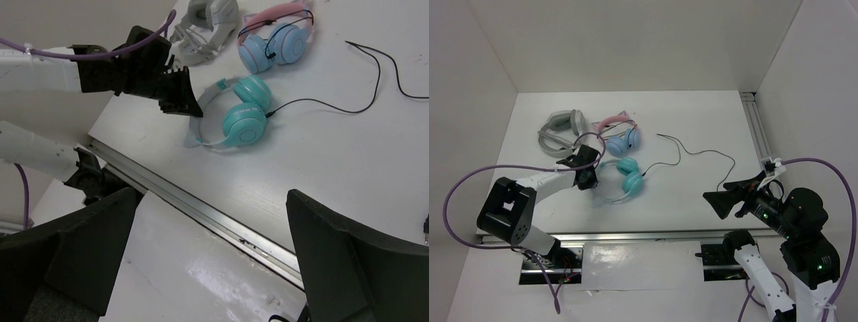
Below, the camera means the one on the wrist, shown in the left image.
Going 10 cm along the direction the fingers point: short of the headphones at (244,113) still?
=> Yes.
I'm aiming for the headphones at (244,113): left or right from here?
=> Right.
